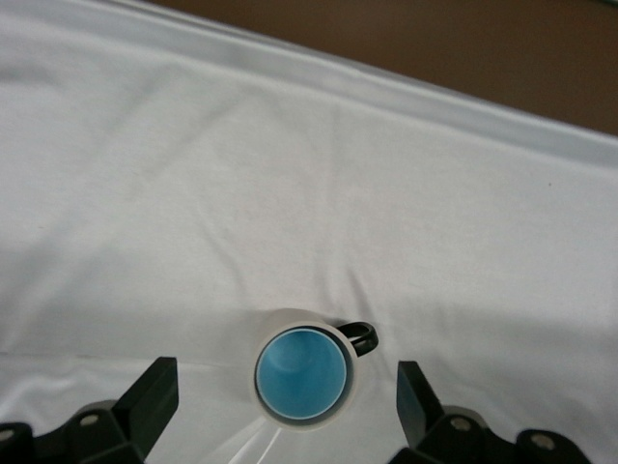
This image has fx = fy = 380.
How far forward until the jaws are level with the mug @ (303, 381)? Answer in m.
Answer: Approx. 0.201 m
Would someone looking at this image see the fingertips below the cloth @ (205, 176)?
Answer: Yes
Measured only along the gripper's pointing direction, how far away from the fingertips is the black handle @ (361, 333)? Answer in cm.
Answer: Approx. 22.1 cm
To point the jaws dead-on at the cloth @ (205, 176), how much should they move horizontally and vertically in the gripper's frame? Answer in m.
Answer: Left 0.101 m, then up 0.104 m
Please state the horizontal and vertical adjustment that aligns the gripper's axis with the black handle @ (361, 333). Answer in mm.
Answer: Right 61 mm, then down 59 mm
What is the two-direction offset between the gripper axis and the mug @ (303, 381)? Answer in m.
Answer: Right 0.002 m, then down 0.101 m
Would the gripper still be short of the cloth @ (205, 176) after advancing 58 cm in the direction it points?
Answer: No
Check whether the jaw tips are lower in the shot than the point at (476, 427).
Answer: No
